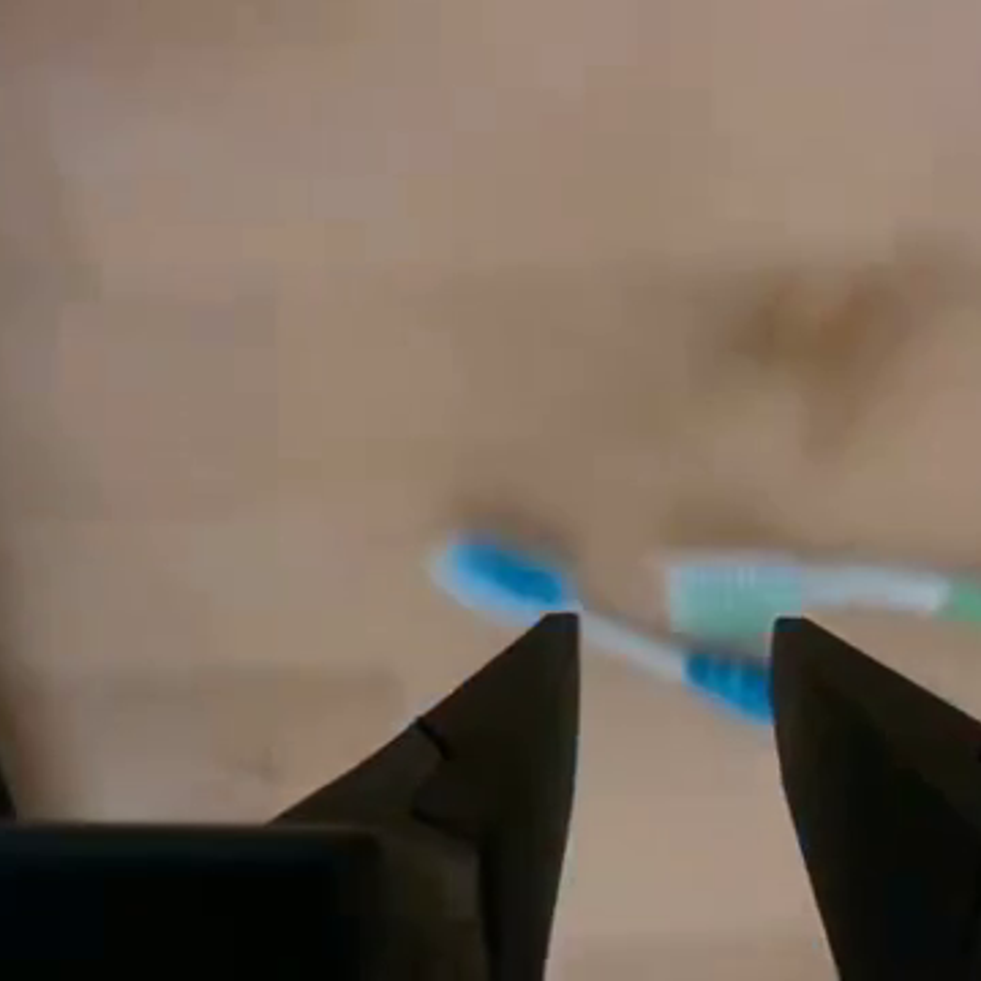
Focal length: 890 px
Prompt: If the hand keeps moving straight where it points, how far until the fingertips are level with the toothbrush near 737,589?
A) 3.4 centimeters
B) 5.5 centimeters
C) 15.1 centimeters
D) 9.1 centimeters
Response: D

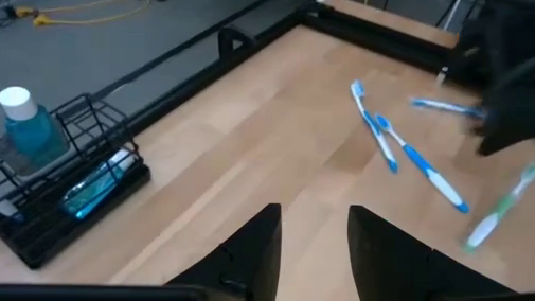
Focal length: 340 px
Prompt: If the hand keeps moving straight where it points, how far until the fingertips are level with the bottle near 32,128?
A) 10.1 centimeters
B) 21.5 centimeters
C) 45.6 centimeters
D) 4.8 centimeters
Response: B

